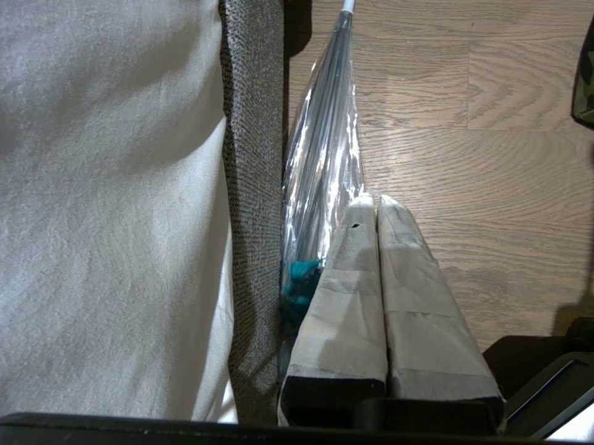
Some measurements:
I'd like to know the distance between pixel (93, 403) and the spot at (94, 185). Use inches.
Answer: 2.7 inches
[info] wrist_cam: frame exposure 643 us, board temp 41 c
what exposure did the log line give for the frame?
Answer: the log gave a frame exposure of 643 us.
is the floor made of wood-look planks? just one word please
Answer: yes
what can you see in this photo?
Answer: there's a piece of furniture with grey woven fabric and a white cloth on it, a see-through umbrella, a wooden floor, and the gripper's two taped fingers.
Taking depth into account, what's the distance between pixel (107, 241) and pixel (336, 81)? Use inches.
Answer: 19.4 inches
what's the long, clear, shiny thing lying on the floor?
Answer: a clear plastic umbrella
